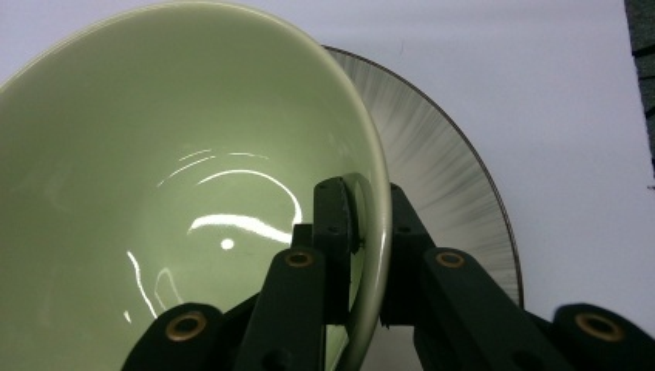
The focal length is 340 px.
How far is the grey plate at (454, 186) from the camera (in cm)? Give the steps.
Real size ≈ 9.2 cm
Edges: (356, 55), (519, 288)
Size in pixels = √((519 − 356)² + (288 − 55)²) = 284 px
Distance from the camera = focal length × real size ÷ size in pixels = 340 × 9.2 ÷ 284 = 11.0 cm
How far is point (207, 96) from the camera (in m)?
0.106
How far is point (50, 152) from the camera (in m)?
0.096
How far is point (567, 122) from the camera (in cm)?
12.9
